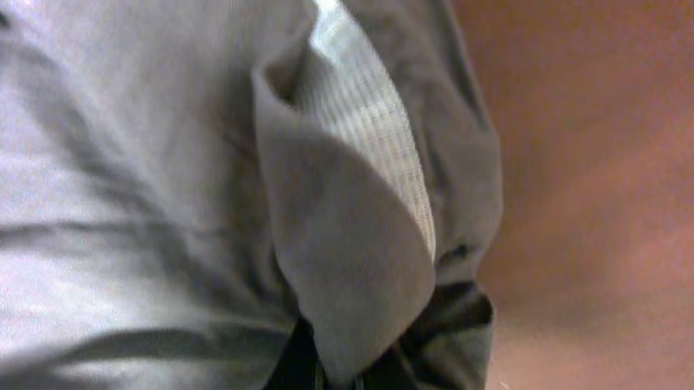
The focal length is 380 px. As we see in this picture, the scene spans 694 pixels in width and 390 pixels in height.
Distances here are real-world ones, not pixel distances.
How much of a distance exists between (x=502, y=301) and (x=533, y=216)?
24 millimetres

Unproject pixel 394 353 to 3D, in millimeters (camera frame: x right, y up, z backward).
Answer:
(9, -29, -69)

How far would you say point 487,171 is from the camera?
96mm

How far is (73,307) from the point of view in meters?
0.108

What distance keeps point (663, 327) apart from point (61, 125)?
17.1 cm

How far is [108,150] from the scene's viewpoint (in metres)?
0.102

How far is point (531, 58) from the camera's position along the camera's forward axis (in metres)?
0.092

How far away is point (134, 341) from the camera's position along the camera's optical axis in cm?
10.9

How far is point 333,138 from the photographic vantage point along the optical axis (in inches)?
3.69

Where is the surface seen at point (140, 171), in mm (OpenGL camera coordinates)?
(-57, 7, -102)

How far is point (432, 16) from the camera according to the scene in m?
0.091

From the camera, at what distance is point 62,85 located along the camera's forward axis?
9.9cm

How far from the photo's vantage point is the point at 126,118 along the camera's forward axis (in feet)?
0.327

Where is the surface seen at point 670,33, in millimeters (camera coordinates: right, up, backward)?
(76, 38, -91)

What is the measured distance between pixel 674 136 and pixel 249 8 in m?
0.109

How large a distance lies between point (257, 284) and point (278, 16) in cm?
7.0

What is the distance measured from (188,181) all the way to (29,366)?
76 millimetres

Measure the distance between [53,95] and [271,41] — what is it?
6.2 cm
